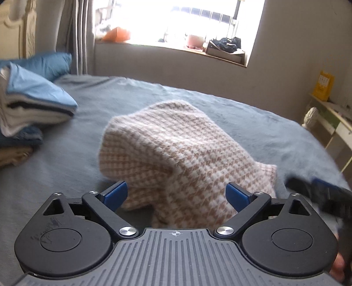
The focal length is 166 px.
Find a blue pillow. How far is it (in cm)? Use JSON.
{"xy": [48, 64], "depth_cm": 59.6}
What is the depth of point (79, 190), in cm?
26.7
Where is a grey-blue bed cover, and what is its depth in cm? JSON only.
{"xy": [65, 167], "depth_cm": 30.0}
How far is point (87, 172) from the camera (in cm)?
30.5
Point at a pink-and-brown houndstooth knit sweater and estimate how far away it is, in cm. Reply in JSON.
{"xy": [171, 141], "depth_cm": 22.4}
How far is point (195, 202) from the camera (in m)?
0.18
